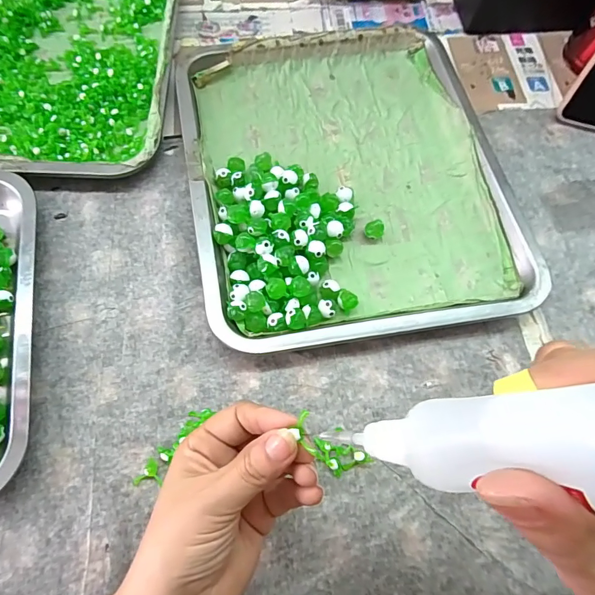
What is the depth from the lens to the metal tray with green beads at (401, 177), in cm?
35.0
